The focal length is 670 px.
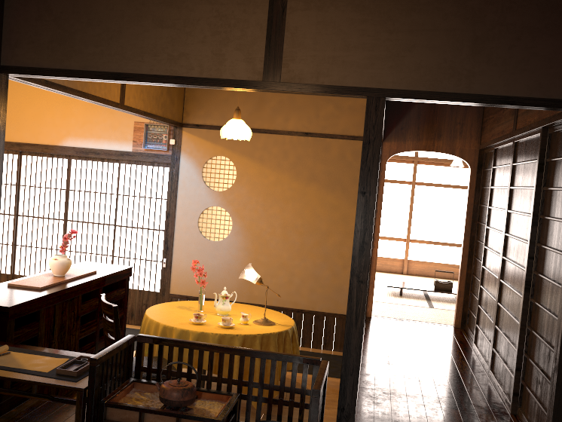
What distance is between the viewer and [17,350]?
156 inches

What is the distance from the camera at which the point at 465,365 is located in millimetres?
5919

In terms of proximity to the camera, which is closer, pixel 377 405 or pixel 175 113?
pixel 377 405

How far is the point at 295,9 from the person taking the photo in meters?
3.80

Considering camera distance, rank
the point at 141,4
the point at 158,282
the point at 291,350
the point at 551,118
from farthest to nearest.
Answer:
the point at 158,282, the point at 291,350, the point at 551,118, the point at 141,4

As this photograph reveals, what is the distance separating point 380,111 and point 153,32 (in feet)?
4.63

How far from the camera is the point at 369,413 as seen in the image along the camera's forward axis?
14.6ft

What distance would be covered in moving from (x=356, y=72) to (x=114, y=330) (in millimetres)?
2430

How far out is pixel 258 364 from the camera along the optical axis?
527cm

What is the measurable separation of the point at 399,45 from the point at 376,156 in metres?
0.62

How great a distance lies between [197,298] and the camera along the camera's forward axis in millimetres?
7964

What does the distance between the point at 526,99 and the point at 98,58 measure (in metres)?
2.46

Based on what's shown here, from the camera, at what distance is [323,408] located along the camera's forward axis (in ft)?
12.3

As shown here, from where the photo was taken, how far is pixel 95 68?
13.1ft

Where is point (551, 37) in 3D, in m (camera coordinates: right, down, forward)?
(1.44, -0.92, 3.61)

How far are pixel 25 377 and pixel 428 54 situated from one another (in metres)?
2.79

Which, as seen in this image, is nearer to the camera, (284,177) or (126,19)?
(126,19)

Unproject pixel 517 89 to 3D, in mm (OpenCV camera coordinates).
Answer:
(1274, -655, 3645)

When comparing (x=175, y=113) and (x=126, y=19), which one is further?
(x=175, y=113)

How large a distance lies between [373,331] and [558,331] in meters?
3.33

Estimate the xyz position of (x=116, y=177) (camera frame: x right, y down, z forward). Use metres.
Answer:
(-2.51, -0.51, 10.10)

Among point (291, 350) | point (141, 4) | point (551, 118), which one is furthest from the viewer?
point (291, 350)

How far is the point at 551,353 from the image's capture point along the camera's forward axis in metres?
4.09
